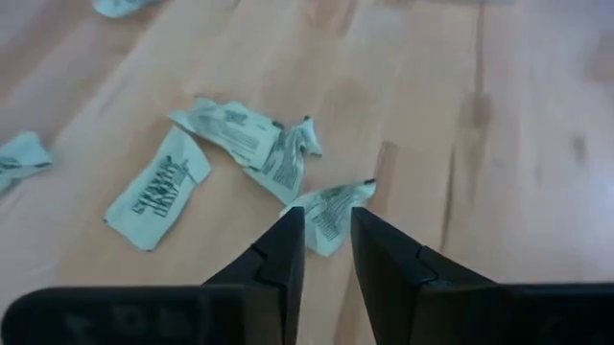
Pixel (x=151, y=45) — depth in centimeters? About 21.1 cm from the camera.
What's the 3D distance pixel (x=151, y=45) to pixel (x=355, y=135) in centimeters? It's about 15.1 cm.
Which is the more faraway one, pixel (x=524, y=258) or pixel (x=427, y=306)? Pixel (x=524, y=258) is the farther one.
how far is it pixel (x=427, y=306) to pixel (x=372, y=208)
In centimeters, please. ~11.3 cm
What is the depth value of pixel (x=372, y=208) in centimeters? Depth: 17.3 cm.
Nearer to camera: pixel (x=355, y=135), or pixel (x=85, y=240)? Pixel (x=85, y=240) is in front.
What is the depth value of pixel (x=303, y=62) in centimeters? That's 21.7 cm.
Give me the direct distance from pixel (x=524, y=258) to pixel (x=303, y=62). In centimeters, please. It's about 17.8 cm.
